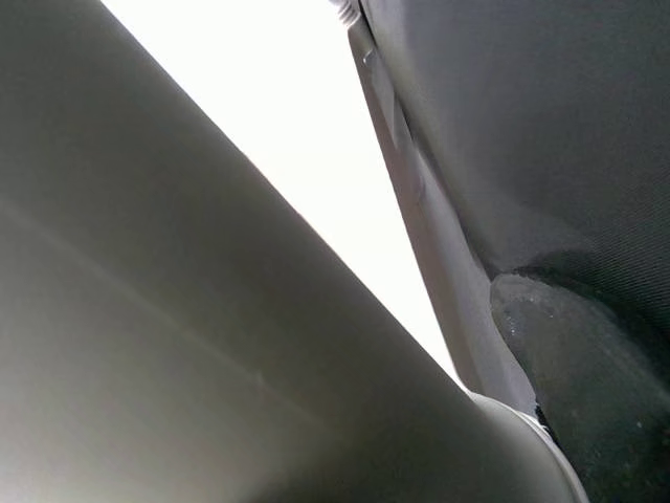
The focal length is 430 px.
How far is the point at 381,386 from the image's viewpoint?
51 mm

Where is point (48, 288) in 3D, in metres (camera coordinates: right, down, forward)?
(-0.028, 0.004, 0.041)

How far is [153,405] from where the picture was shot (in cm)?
4.5

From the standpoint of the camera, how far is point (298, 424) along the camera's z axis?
0.048m

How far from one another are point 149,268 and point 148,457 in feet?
0.071

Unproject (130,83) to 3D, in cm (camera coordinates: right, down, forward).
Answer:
(-2.1, -1.7, 4.3)

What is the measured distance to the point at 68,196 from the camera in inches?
1.59

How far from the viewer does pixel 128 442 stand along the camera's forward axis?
0.150 ft

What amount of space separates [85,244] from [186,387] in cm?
1.8

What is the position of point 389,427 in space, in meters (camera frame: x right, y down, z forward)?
(0.007, 0.022, 0.052)

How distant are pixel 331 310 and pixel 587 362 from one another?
0.043 meters

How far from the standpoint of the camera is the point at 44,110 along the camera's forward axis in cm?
4.0

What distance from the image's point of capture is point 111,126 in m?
0.042

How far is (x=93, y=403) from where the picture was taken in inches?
1.73

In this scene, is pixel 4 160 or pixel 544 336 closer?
pixel 4 160

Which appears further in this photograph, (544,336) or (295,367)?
(544,336)

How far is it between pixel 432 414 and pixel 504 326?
2.28 inches

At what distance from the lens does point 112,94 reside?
42 mm

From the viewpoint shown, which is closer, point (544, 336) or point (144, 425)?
point (144, 425)
